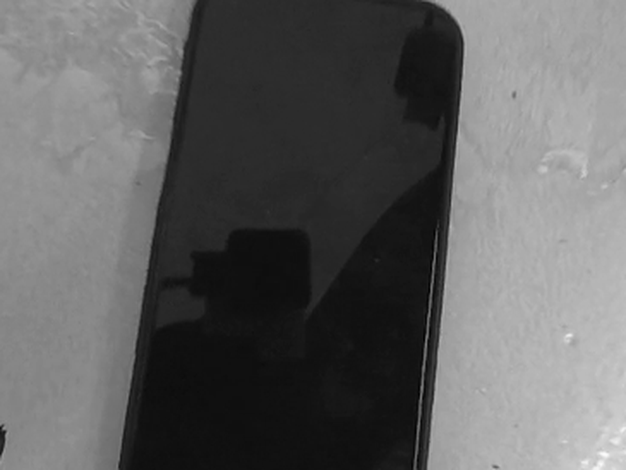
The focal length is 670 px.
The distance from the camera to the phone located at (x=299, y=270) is 0.175m.
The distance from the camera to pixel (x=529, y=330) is 0.184m.
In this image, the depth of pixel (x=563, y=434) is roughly 0.184m.
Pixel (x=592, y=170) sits 0.187m from the camera.
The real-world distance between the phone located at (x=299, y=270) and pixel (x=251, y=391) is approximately 0.032m.
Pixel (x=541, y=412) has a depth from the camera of 0.184m.
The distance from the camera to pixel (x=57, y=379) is 0.175m.
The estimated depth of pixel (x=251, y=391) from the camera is 0.172m.
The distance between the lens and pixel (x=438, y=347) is 0.179m.
